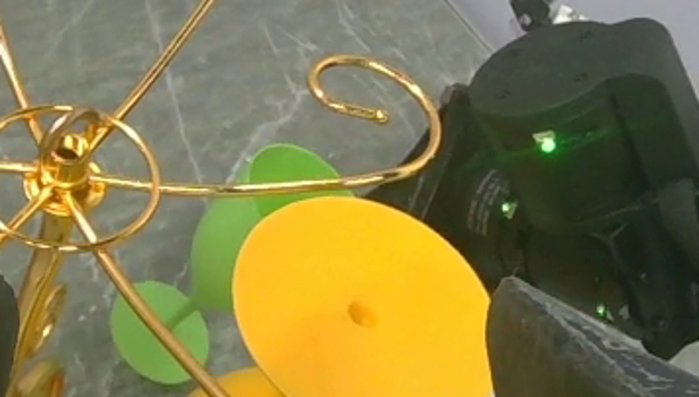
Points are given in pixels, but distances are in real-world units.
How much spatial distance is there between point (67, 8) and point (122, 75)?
9.2 cm

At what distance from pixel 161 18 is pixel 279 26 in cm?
12.0

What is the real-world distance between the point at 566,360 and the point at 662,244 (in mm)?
227

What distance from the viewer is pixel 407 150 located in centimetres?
79.3

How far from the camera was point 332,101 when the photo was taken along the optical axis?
75.1 centimetres

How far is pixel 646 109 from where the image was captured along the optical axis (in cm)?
29.0

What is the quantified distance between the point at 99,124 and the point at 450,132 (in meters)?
0.20

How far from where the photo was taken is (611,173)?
0.30 m

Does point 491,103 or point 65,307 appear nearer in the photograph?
point 491,103

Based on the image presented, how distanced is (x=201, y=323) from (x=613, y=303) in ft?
1.09

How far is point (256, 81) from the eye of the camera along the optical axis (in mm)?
775

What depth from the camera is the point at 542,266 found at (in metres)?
0.36

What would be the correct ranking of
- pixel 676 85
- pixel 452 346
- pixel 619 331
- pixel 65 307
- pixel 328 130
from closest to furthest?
pixel 452 346 < pixel 676 85 < pixel 619 331 < pixel 65 307 < pixel 328 130

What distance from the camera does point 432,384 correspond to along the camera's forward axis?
21.7cm

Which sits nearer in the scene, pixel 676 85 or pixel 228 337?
pixel 676 85

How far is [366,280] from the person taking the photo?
0.767ft

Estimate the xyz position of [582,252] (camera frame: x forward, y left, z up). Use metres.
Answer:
(0.337, -0.090, -0.021)

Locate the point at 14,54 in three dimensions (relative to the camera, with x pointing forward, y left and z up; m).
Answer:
(0.693, 0.283, 0.122)

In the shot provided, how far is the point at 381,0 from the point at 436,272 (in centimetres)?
72.2

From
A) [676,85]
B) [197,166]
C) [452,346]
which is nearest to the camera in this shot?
[452,346]

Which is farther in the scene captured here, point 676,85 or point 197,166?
point 197,166

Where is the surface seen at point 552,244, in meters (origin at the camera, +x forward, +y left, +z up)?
(0.349, -0.081, -0.018)

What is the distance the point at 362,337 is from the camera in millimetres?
222
